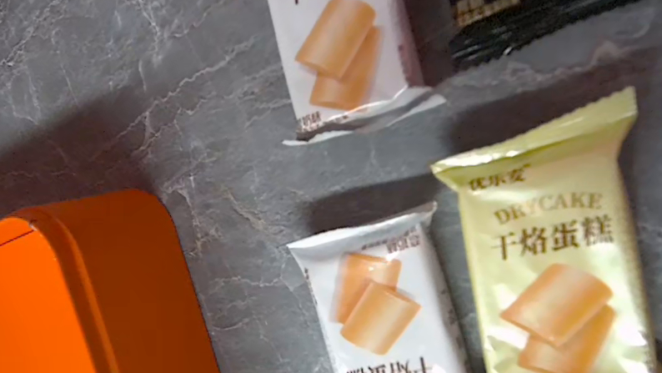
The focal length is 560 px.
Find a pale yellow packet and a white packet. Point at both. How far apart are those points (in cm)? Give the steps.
Pale yellow packet: pixel (549, 224), depth ~ 15.9 cm
White packet: pixel (393, 338), depth ~ 18.8 cm
Difference across the image ~ 5.2 cm
Depth difference = 18.8 - 15.9 = 2.9 cm
Distance = sqrt(difference across the image**2 + depth difference**2) = sqrt(5.2**2 + 2.9**2) = 6.0 cm
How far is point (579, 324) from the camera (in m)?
0.16
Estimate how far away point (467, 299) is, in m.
0.19
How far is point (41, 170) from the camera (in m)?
0.28
